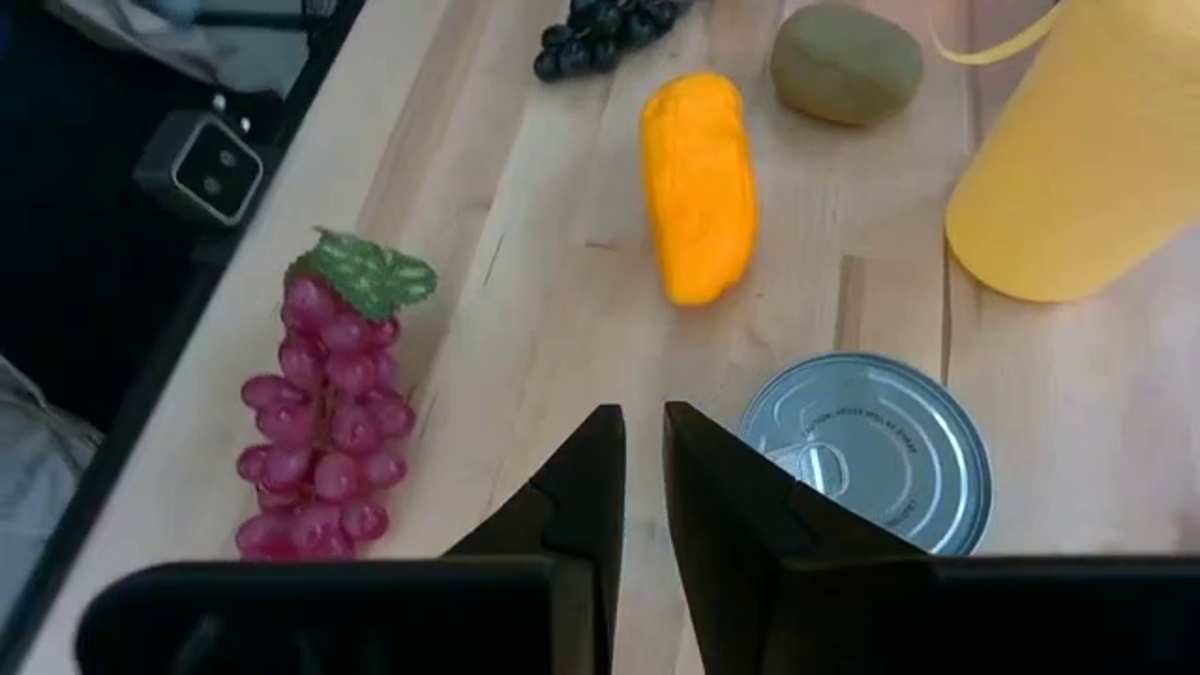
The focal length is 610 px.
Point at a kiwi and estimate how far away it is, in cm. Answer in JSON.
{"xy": [848, 60], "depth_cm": 27.7}
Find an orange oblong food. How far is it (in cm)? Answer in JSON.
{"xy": [698, 184], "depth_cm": 25.5}
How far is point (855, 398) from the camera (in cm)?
22.2
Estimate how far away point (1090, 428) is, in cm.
23.5
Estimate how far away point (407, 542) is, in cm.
26.0
